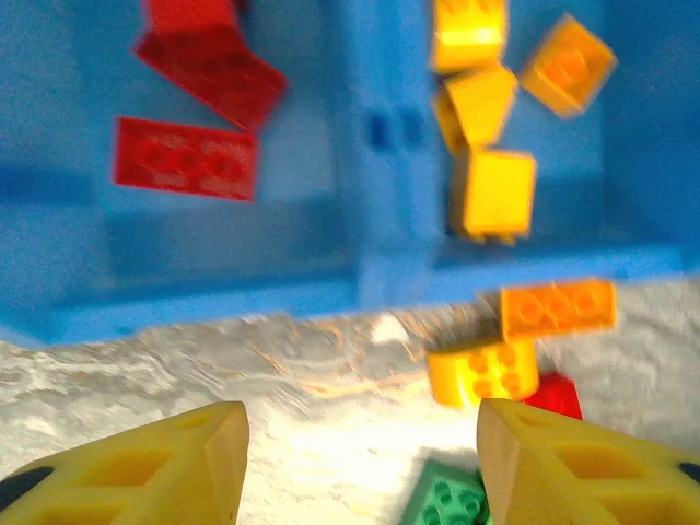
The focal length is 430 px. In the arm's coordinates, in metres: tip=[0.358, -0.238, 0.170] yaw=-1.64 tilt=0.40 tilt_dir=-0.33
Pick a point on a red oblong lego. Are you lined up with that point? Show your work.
Red oblong lego: pixel (161, 155)
Spot straight below the gripper: (331, 308)
Error right in the image: about -0.083 m
Error up in the image: about 0.079 m
Image right, in the arm's axes = (cos(yaw), sin(yaw)) = (cos(-1.64), sin(-1.64)) = (-0.069, -0.998)
Image up, in the arm's axes = (-sin(yaw), cos(yaw)) = (0.998, -0.069)
Move = error right * image right + error up * image up = -0.083 * (-0.069, -0.998) + 0.079 * (0.998, -0.069) = (0.085, 0.077) m
Goal = tip + move = (0.358, -0.238) + (0.085, 0.077) = (0.443, -0.161) m
Length of the move = sqrt(0.085^2 + 0.077^2) = 0.115 m
Lined up (within 0.02 m)? 0.115 >= 0.02, so no
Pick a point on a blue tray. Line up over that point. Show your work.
Blue tray: pixel (105, 261)
Spot straight below the gripper: (331, 308)
Error right in the image: about -0.119 m
Error up in the image: about 0.028 m
Image right, in the arm's axes = (cos(yaw), sin(yaw)) = (cos(-1.64), sin(-1.64)) = (-0.069, -0.998)
Image up, in the arm's axes = (-sin(yaw), cos(yaw)) = (0.998, -0.069)
Move = error right * image right + error up * image up = -0.119 * (-0.069, -0.998) + 0.028 * (0.998, -0.069) = (0.036, 0.117) m
Goal = tip + move = (0.358, -0.238) + (0.036, 0.117) = (0.394, -0.121) m
Length of the move = sqrt(0.036^2 + 0.117^2) = 0.122 m
Lined up to begin with (within 0.02 m)? 0.122 >= 0.02, so no
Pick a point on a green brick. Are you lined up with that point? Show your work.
Green brick: pixel (448, 497)
Spot straight below the gripper: (331, 308)
Error right in the image: about 0.064 m
Error up in the image: about -0.106 m
Image right, in the arm's axes = (cos(yaw), sin(yaw)) = (cos(-1.64), sin(-1.64)) = (-0.069, -0.998)
Image up, in the arm's axes = (-sin(yaw), cos(yaw)) = (0.998, -0.069)
Move = error right * image right + error up * image up = 0.064 * (-0.069, -0.998) + (-0.106) * (0.998, -0.069) = (-0.110, -0.057) m
Goal = tip + move = (0.358, -0.238) + (-0.110, -0.057) = (0.248, -0.295) m
Length of the move = sqrt((-0.110)^2 + (-0.057)^2) = 0.124 m
Lined up (within 0.02 m)? 0.124 >= 0.02, so no
